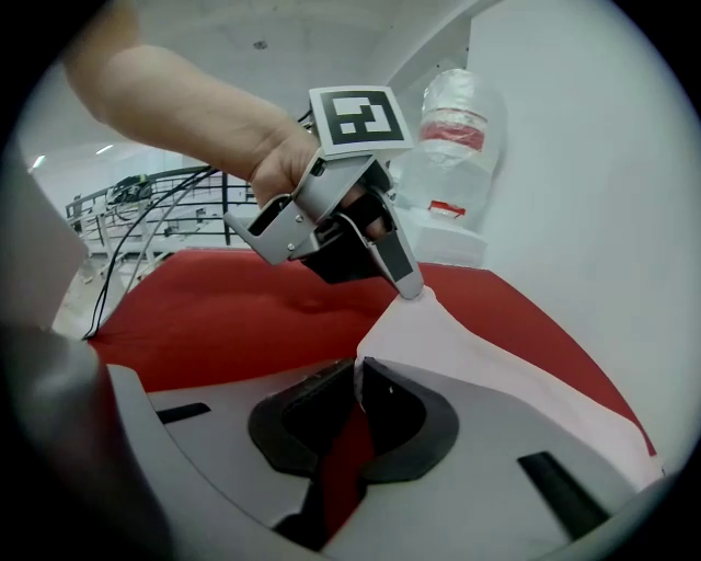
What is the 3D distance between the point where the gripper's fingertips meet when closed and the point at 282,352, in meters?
0.06

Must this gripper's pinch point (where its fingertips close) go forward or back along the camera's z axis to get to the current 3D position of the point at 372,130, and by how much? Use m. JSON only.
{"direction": "back", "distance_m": 0.024}

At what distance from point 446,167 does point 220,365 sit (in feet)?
1.78

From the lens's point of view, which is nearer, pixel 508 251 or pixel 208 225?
pixel 508 251

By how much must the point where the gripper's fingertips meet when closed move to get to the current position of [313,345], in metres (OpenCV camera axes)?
(-0.031, 0.006, 0.031)

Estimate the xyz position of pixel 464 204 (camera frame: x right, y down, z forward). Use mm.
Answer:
(298, -206, 390)

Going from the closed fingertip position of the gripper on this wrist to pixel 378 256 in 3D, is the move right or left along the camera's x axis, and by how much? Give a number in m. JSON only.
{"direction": "right", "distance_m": 0.023}

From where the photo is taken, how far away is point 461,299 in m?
0.25

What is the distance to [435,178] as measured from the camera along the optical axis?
37.6cm

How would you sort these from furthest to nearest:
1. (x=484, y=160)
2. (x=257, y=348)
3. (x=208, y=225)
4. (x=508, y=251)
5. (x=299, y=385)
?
(x=208, y=225), (x=508, y=251), (x=484, y=160), (x=257, y=348), (x=299, y=385)

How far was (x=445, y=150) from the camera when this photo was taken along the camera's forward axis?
0.33 meters

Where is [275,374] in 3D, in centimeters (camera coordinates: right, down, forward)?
(-6.9, 8.1, 12.0)

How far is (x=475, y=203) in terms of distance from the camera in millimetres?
393

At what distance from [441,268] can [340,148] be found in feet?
1.11

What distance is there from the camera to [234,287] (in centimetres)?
17.7

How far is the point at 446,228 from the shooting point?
1.232ft

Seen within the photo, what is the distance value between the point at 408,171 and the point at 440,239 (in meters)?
0.24

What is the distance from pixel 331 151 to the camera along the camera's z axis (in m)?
0.08

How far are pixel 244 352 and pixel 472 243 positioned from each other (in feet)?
1.76

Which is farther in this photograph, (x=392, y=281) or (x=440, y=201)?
(x=440, y=201)

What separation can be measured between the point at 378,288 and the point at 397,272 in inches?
3.93

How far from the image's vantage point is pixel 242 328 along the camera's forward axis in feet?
0.44

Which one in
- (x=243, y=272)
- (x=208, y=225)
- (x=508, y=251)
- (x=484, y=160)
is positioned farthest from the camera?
(x=208, y=225)

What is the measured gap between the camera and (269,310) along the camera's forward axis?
0.16 m

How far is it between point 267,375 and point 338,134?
182 mm

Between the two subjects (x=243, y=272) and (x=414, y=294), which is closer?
(x=414, y=294)

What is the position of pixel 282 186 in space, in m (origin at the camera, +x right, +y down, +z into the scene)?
(-0.058, -0.071, 0.112)
